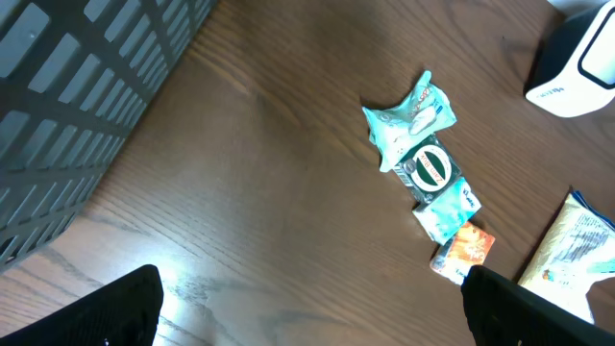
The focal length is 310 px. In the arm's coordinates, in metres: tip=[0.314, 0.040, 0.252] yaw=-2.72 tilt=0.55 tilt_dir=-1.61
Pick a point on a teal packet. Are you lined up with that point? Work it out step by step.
Teal packet: at (402, 124)
Where the gripper would land: (246, 210)
Gap right in the image ≈ 0.169 m
Gap up in the image ≈ 0.100 m
Image right, in the arm's axes = (cos(yaw), sin(yaw)) = (cos(-2.72), sin(-2.72)) = (-0.912, -0.409)
Image up, in the arm's axes = (-sin(yaw), cos(yaw)) = (0.409, -0.912)
Move = gap right · image right + gap up · image up = 0.169 · (-0.912, -0.409) + 0.100 · (0.409, -0.912) = (-0.113, -0.160) m
Target = tip + move = (0.314, 0.040) + (-0.113, -0.160) = (0.201, -0.120) m
Length of the move = √((-0.113)² + (-0.160)²) = 0.196 m
Lined up (within 0.02 m)? 0.196 ≥ 0.02, so no
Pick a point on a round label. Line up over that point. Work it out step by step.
Round label: at (434, 168)
Where the gripper would land: (246, 210)
Gap right in the image ≈ 0.220 m
Gap up in the image ≈ 0.051 m
Image right, in the arm's axes = (cos(yaw), sin(yaw)) = (cos(-2.72), sin(-2.72)) = (-0.912, -0.409)
Image up, in the arm's axes = (-sin(yaw), cos(yaw)) = (0.409, -0.912)
Move = gap right · image right + gap up · image up = 0.220 · (-0.912, -0.409) + 0.051 · (0.409, -0.912) = (-0.180, -0.136) m
Target = tip + move = (0.314, 0.040) + (-0.180, -0.136) = (0.134, -0.096) m
Length of the move = √((-0.180)² + (-0.136)²) = 0.226 m
Lined up to begin with (within 0.02 m)? 0.226 ≥ 0.02, so no
